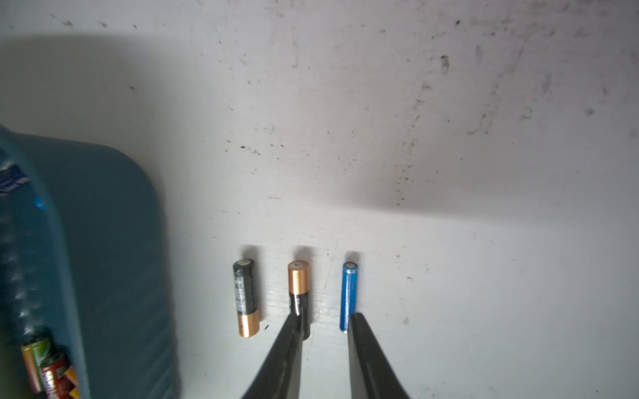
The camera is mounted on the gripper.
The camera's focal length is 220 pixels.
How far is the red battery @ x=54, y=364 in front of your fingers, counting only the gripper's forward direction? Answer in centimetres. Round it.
4 cm.

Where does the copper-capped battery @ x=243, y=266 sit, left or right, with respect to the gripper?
Left.

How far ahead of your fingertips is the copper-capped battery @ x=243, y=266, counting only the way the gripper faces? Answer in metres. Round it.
0.05 m.

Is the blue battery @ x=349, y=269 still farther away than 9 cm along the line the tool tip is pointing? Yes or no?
No.

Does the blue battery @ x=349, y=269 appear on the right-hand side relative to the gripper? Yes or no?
Yes.

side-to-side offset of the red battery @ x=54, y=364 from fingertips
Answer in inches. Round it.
Left 9 in.

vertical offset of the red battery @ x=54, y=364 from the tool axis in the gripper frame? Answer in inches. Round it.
Down 4 in.

